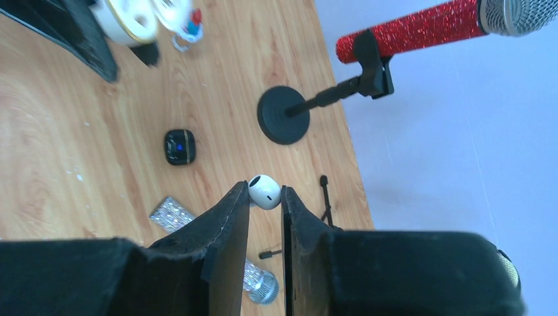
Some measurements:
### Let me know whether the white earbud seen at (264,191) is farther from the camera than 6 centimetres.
yes

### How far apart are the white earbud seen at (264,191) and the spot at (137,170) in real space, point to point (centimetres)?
~31.5 centimetres

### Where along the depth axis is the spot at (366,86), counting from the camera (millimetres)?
~344 millimetres

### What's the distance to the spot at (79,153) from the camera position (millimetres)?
~360 millimetres

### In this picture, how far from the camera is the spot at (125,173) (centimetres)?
~38.6 centimetres

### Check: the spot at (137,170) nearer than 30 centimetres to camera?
no

